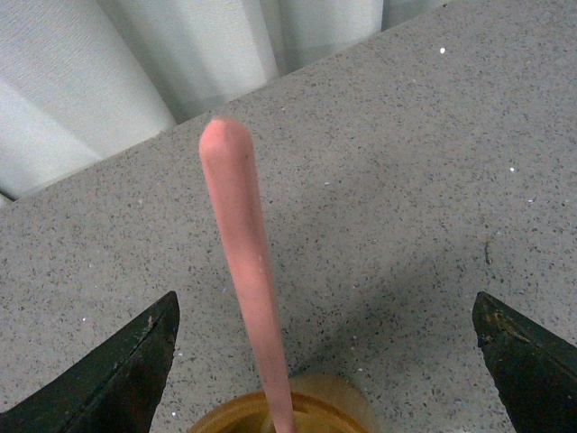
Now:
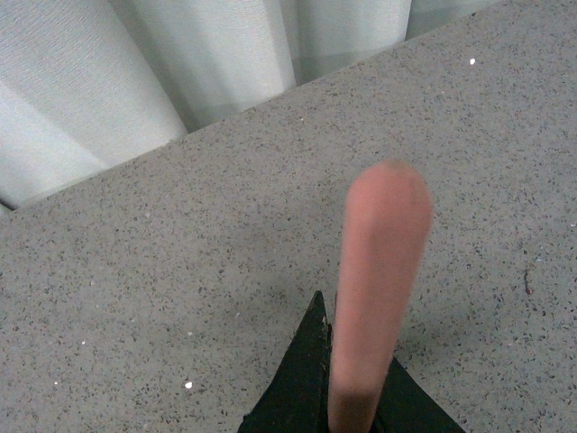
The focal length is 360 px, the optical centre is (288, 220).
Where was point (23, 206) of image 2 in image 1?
[24, 196]
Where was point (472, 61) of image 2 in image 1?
[442, 50]
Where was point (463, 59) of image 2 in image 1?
[434, 48]
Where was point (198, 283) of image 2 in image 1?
[188, 263]
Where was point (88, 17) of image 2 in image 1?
[78, 17]
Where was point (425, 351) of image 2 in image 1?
[394, 317]
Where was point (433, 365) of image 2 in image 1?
[401, 330]
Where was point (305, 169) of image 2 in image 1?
[285, 155]
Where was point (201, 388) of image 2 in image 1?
[192, 356]
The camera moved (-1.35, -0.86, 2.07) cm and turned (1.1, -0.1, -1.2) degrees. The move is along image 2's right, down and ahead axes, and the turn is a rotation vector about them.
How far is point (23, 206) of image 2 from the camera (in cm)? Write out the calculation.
Same point in image 1: (24, 196)
Lens distortion: small
Without the rotation = (24, 196) rotated by (-1.1, 0.1, 1.2) degrees = (26, 197)
Parallax in y = 197 − 206 = -9 px, too small to triangulate
Depth by eye ≈ 31.5 cm
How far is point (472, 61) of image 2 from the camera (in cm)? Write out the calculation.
Same point in image 1: (442, 50)
Lens distortion: small
Without the rotation = (442, 50) rotated by (-1.1, 0.1, 1.2) degrees = (445, 61)
Parallax in x = 445 − 472 = -27 px
Pixels from centre = 445 − 288 = 157 px
Depth = (focal length × move right − pixels from centre × move ahead) ÷ parallax = (360 × (-1.35) − 157 × 2.07) ÷ (-27) = (-486 − 324.99) ÷ (-27) = -810.99 ÷ (-27) = 30.0 cm
